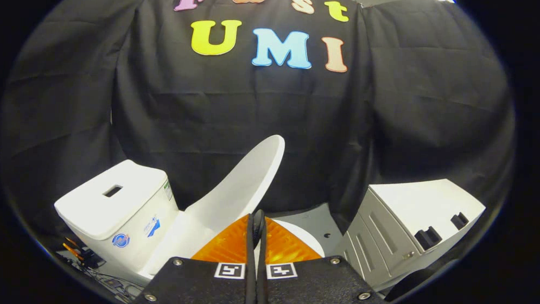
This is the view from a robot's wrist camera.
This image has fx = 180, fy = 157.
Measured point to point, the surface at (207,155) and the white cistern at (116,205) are 0.776 metres apart.
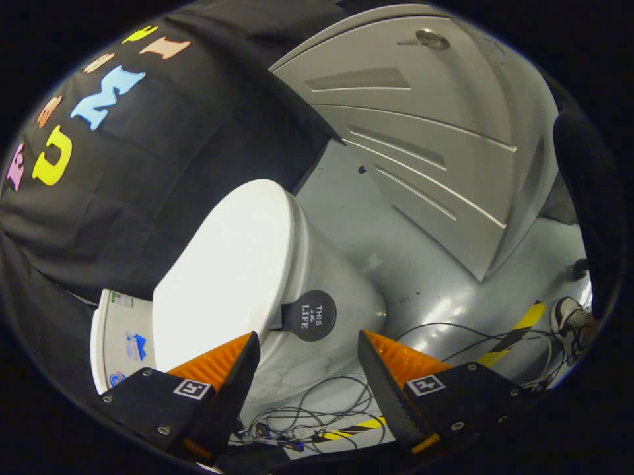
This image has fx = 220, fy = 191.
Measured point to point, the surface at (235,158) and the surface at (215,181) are 0.156 metres apart.
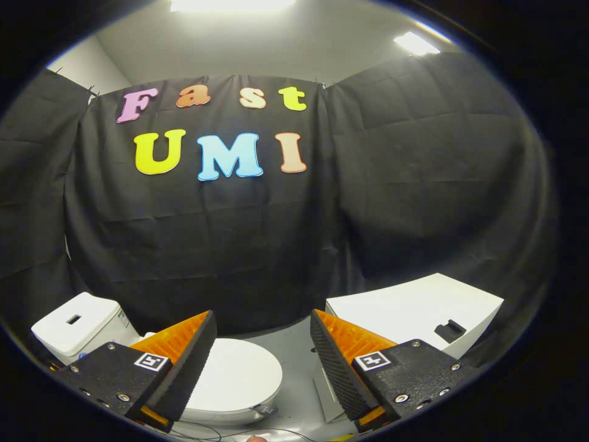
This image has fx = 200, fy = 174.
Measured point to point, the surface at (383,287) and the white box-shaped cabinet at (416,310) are 0.559 metres apart.
